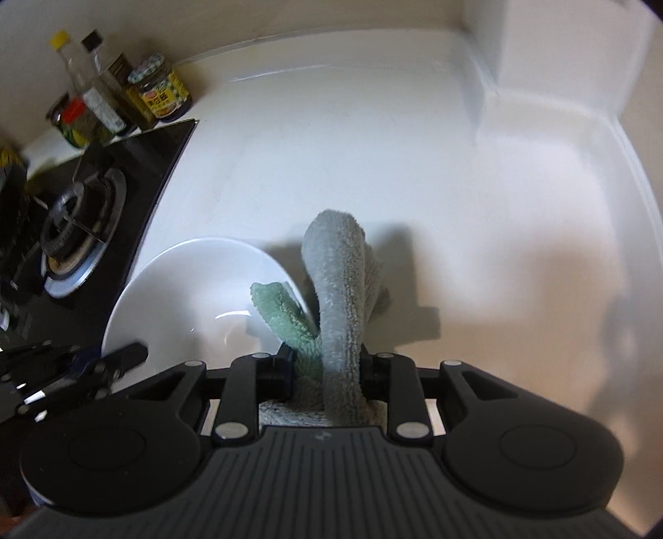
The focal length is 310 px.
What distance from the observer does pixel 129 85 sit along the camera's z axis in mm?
320

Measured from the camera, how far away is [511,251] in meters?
0.209

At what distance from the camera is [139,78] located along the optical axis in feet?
0.980

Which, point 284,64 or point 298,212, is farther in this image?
point 284,64

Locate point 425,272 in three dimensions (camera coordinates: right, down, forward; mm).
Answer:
(77, 3, 220)

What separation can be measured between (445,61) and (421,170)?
0.644ft

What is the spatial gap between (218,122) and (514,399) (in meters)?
0.405

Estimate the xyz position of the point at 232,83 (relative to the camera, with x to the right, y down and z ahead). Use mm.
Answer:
(-133, -273, 380)

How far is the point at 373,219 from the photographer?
24.6 cm

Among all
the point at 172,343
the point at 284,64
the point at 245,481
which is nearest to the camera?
the point at 245,481

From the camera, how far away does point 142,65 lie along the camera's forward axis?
1.004ft

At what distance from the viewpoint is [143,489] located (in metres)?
0.035

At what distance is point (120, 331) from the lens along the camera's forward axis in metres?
0.160

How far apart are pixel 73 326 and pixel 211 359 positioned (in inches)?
9.12

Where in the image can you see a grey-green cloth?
[336, 290]

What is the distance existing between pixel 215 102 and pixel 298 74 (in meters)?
0.125

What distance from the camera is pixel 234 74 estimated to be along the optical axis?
1.218 ft

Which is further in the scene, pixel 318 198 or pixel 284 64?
pixel 284 64
